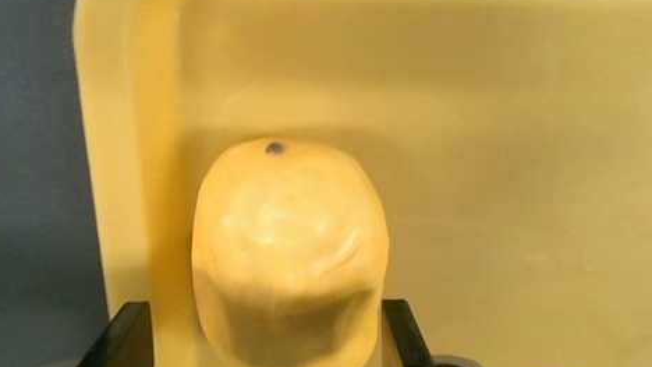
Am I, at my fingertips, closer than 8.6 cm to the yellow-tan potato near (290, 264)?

Yep.

